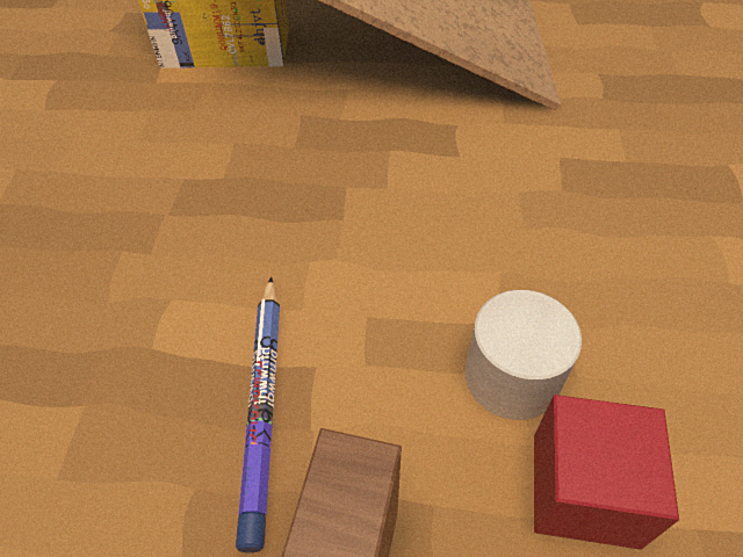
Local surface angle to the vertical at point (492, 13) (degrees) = 62
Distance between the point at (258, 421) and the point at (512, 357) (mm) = 96
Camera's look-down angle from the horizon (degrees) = 53
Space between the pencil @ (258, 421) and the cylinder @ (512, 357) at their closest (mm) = 76
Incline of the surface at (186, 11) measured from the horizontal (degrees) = 90
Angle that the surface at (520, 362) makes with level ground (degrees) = 0
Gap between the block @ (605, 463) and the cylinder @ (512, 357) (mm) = 7
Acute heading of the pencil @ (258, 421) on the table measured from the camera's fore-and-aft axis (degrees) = 1
